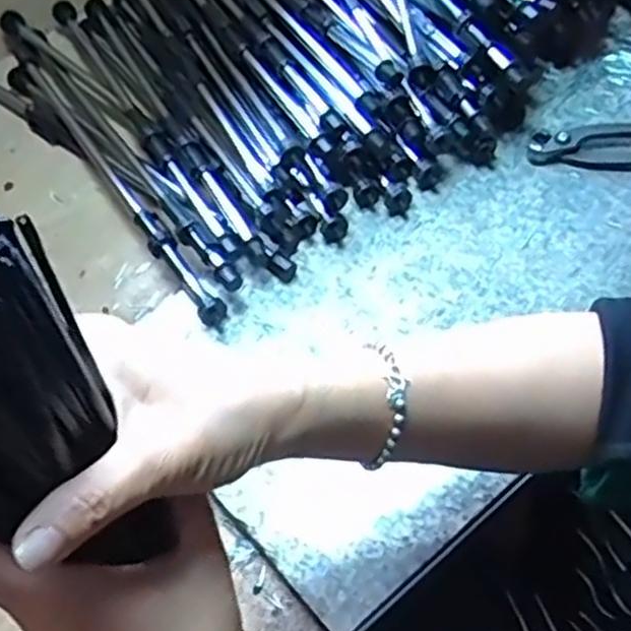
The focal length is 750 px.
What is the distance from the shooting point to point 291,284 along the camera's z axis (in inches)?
21.27

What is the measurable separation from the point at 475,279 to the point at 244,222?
0.166m

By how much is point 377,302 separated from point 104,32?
0.376m

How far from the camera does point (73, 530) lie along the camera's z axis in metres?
0.249

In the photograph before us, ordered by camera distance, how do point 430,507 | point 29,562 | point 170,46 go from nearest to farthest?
1. point 29,562
2. point 430,507
3. point 170,46

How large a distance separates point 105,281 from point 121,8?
285mm

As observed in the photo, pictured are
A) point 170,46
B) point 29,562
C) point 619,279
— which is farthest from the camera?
point 170,46

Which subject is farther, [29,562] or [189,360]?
[189,360]

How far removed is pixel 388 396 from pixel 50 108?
1.555 feet

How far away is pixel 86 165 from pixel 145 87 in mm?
79

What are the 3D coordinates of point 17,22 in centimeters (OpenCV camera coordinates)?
(-25.4, -24.9, 70.7)

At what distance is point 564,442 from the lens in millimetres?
338

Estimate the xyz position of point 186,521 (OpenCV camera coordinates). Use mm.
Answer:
(-54, 86, 313)

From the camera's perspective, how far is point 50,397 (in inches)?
9.84

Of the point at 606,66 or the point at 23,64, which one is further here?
the point at 23,64

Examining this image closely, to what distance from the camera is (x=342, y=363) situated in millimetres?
507

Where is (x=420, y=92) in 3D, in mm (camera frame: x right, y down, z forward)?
(77, -160, 562)

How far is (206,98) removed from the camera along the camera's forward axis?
2.059 ft

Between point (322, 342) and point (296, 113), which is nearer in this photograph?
point (322, 342)

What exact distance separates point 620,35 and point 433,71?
182mm

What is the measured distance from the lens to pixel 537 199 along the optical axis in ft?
1.808

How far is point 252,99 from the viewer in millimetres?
607

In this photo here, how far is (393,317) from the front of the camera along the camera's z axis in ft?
1.691
